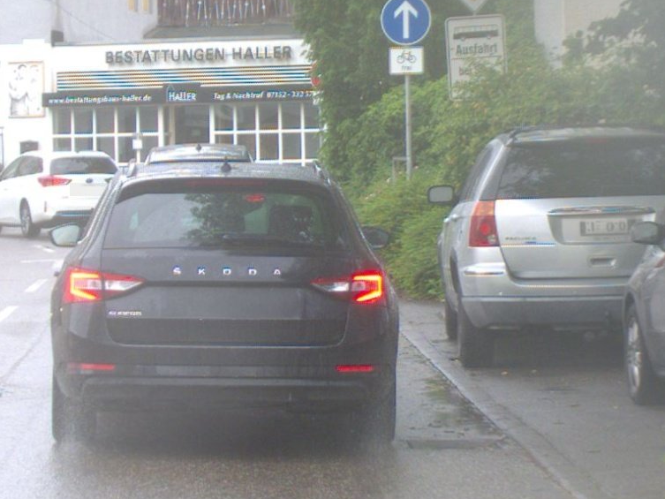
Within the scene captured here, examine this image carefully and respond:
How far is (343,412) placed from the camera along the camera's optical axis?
14.6 metres

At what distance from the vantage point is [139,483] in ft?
45.6

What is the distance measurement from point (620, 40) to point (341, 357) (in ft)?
41.4

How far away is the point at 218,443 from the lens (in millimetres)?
14980

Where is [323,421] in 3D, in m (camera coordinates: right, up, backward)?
(-0.04, -0.82, -14.48)

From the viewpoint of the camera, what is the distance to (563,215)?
20785mm

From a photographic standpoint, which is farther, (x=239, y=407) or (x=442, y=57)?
(x=442, y=57)

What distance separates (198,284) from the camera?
1435 cm

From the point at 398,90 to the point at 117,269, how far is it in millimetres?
29004

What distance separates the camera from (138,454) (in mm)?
14788

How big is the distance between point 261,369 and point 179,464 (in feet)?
2.36

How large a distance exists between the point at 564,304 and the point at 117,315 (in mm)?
6708

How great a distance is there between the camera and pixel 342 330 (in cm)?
1445

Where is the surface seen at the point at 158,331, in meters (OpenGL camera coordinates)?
(-0.83, -0.39, -14.37)

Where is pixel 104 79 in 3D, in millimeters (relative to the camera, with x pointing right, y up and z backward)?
(-5189, 3864, -68777)

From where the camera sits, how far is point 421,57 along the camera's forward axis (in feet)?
116

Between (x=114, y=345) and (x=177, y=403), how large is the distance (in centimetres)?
41

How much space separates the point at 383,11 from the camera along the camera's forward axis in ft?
142

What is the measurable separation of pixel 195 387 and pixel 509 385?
5666 millimetres

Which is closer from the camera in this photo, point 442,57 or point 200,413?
point 200,413
